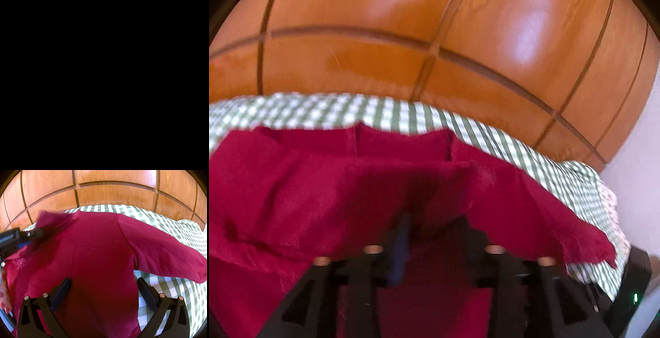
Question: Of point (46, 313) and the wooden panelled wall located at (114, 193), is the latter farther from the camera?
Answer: Yes.

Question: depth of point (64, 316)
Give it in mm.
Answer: About 73 mm.

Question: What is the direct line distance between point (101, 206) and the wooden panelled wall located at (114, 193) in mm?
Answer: About 93 mm.

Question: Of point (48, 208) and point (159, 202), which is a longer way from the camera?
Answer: Point (48, 208).

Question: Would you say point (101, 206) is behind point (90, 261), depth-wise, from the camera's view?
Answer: Yes.

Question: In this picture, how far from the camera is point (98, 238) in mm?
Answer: About 148 mm.

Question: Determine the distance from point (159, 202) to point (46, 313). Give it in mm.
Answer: About 523 mm.

